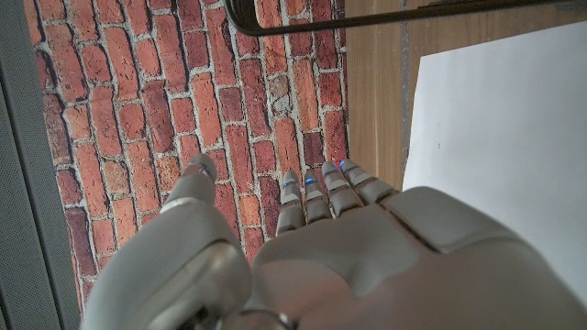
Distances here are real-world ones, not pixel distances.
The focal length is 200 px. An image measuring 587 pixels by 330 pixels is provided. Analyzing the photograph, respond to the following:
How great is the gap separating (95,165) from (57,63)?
26.0 centimetres

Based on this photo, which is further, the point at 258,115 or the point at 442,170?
the point at 258,115

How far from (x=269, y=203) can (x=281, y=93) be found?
0.972 feet

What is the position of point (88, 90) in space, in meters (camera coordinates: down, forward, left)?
(-0.201, 0.558, 0.548)

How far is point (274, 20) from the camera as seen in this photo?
0.540m

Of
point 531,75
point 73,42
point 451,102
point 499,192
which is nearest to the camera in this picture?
point 531,75

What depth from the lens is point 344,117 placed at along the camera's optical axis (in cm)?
57.8

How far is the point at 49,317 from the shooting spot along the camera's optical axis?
45.42 inches

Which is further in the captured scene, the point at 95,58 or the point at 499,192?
the point at 95,58

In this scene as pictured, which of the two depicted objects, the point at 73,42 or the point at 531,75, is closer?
the point at 531,75

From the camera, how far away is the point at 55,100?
21.60 inches

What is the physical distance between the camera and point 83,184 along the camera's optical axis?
567mm

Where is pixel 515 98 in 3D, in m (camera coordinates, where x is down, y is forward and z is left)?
(-0.053, 0.165, -0.184)

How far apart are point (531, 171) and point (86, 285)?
3.058 ft

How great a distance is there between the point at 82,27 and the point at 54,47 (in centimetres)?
8.5

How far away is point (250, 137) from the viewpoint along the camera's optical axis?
22.92 inches

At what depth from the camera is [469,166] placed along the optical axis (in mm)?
212

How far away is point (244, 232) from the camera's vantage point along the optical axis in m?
0.626

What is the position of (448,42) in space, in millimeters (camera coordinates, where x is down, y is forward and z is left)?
(-129, 225, -175)

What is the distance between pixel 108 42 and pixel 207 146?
35.5 cm

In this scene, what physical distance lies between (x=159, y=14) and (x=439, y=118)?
0.682m

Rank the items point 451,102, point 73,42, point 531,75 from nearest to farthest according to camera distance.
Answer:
point 531,75, point 451,102, point 73,42

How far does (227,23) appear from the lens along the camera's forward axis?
544mm
